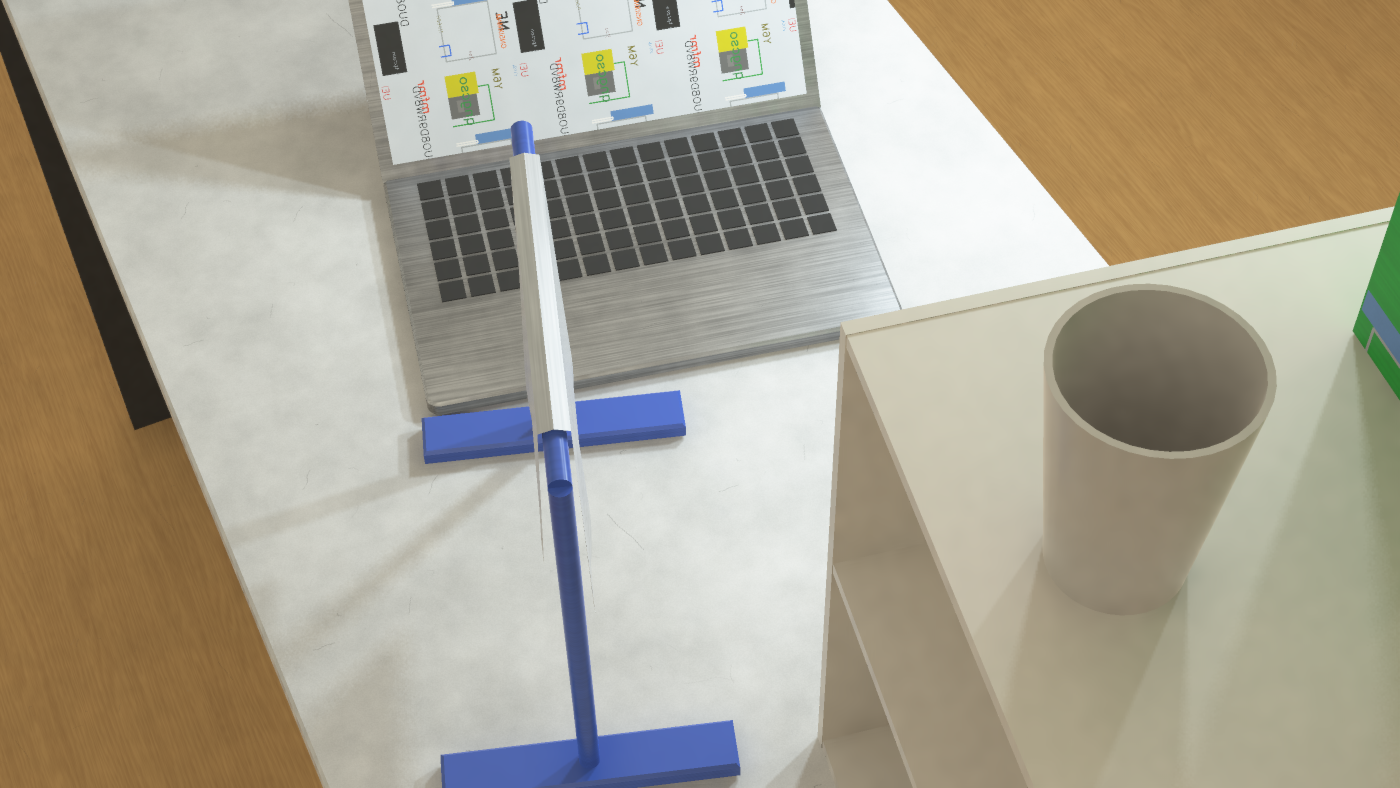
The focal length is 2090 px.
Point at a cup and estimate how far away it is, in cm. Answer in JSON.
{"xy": [1150, 399], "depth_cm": 78.2}
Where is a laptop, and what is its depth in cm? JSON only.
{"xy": [637, 177], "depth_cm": 141.3}
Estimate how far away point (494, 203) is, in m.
1.399
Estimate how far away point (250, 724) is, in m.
1.967
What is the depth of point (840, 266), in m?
1.358
